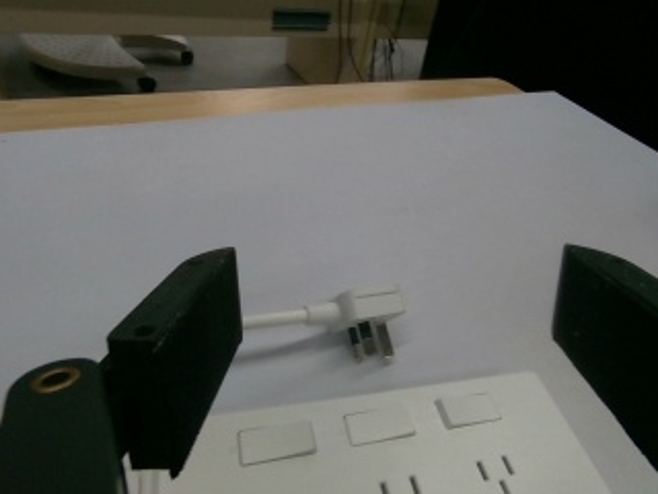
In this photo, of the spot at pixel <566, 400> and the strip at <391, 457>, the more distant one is the spot at pixel <566, 400>.
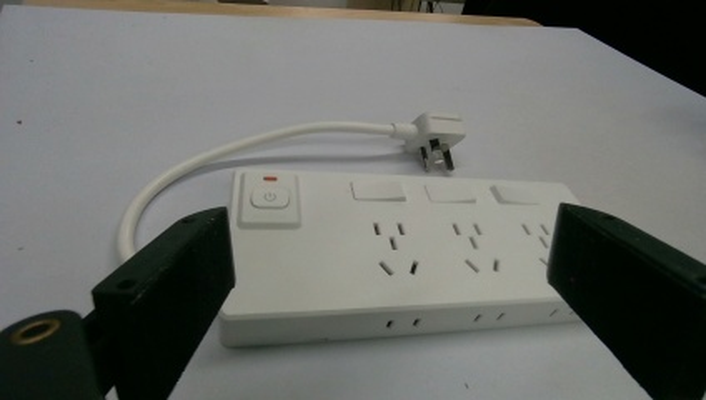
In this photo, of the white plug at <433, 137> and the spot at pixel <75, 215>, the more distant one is the white plug at <433, 137>.
